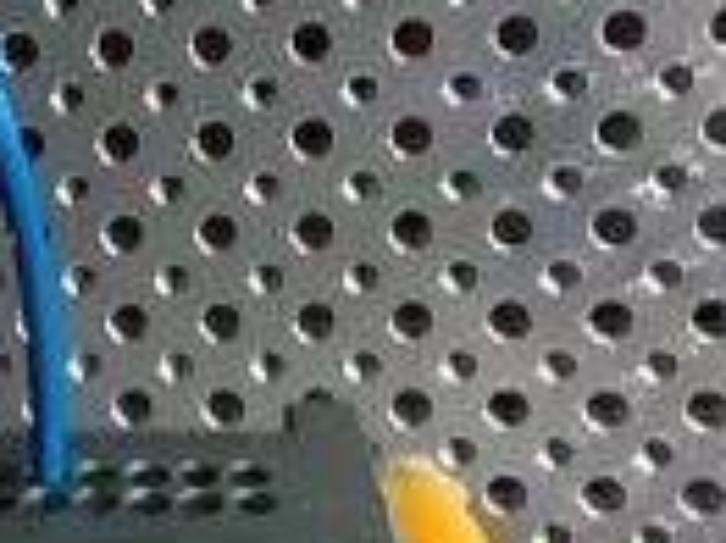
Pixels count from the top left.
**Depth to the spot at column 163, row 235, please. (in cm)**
35.2 cm.

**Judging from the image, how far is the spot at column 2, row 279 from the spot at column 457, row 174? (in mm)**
99 mm.

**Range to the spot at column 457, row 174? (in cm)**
35.3 cm.

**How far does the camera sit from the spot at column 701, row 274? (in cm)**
35.8 cm.

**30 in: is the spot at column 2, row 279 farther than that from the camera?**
Nope.

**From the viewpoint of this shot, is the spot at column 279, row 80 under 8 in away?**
Nope.

